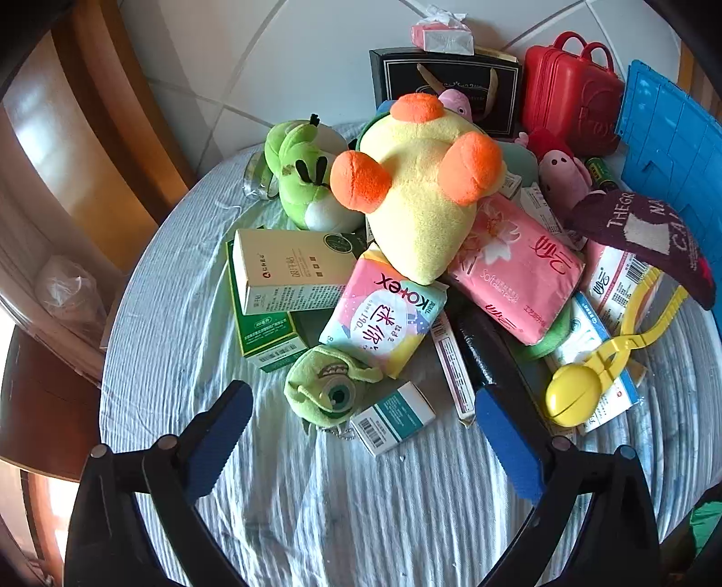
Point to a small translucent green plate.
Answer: I can't answer that: there isn't a small translucent green plate in the photo.
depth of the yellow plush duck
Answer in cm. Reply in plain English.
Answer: From where the picture was taken, the yellow plush duck is about 15.6 centimetres away.
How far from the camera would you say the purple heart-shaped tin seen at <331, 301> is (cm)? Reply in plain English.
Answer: I don't see the purple heart-shaped tin anywhere in the frame.
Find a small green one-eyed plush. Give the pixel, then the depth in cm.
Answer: <329, 388>, 20.1 centimetres
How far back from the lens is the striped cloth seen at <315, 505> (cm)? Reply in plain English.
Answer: The distance from the camera to the striped cloth seen at <315, 505> is 19.6 centimetres.
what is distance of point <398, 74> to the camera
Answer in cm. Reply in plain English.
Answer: The estimated depth of point <398, 74> from the camera is 34.7 centimetres.
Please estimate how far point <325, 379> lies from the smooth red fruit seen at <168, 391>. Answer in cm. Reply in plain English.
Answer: I can't find the smooth red fruit in this picture.
